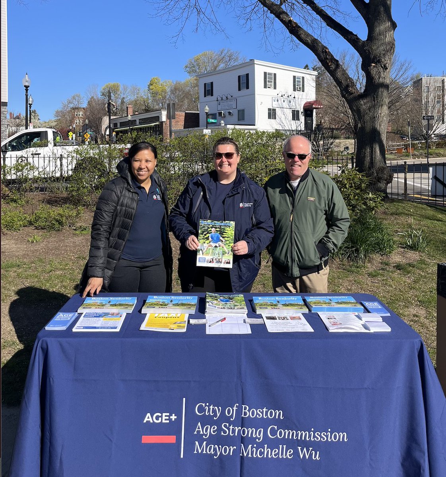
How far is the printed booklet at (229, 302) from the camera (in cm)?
311.1
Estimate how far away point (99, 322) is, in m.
2.852
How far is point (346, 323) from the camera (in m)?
2.842
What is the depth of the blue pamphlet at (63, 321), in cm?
286.9
